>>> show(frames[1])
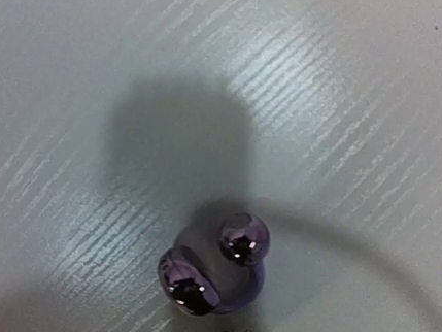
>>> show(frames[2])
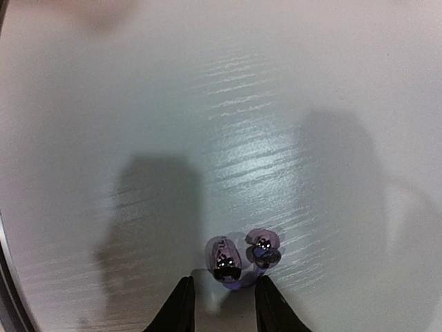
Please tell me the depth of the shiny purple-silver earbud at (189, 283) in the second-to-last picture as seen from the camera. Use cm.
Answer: 8.0 centimetres
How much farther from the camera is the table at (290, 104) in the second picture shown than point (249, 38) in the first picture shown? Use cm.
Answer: 2.1 centimetres
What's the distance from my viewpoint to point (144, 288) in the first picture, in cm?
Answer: 9.4 centimetres
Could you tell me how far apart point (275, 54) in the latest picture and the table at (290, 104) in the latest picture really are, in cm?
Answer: 2.7 centimetres
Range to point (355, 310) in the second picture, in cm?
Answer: 9.8 centimetres
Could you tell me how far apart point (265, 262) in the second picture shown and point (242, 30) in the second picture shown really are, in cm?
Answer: 11.3 centimetres
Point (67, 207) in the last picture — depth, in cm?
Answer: 9.6 centimetres
